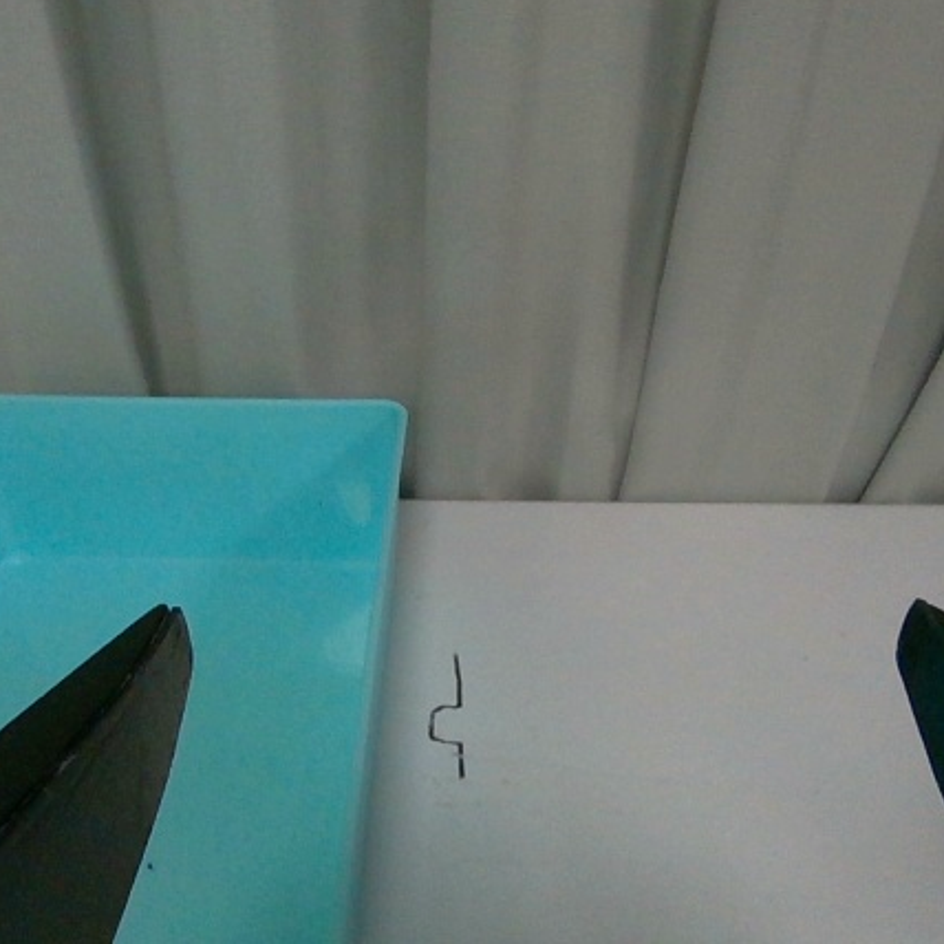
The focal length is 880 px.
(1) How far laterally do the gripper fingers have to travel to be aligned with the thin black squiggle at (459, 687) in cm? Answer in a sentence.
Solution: For the fingers to line up with the thin black squiggle at (459, 687), the hand should shift 0.4 cm left.
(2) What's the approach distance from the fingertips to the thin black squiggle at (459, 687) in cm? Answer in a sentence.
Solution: In the gripper's forward direction, the gap from the tips to the thin black squiggle at (459, 687) measures 22.9 cm.
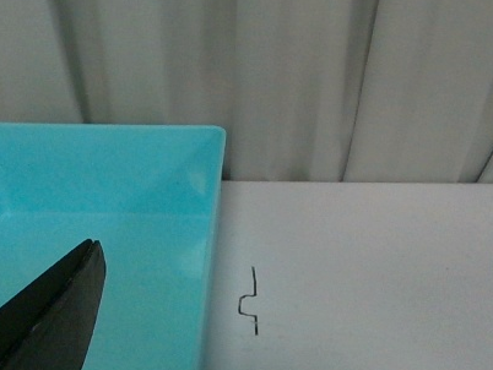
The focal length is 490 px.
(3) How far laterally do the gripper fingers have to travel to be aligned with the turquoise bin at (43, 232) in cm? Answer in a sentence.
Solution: For the fingers to line up with the turquoise bin at (43, 232), the hand should shift 20.8 cm left.
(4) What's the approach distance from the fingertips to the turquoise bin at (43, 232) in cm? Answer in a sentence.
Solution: In the gripper's forward direction, the gap from the tips to the turquoise bin at (43, 232) measures 28.7 cm.
